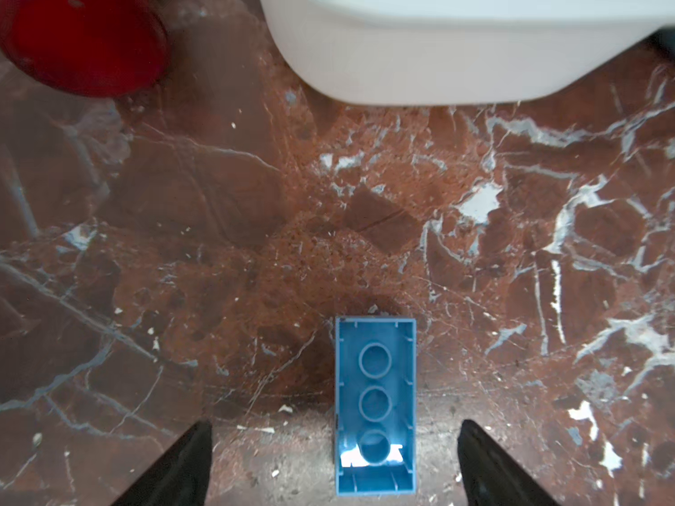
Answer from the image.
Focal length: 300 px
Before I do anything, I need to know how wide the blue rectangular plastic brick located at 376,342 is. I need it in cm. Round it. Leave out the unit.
3
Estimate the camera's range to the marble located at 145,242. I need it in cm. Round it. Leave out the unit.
13
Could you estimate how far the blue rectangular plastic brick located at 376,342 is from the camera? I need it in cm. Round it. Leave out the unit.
12
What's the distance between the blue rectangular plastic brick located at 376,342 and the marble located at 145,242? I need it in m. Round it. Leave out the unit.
0.10
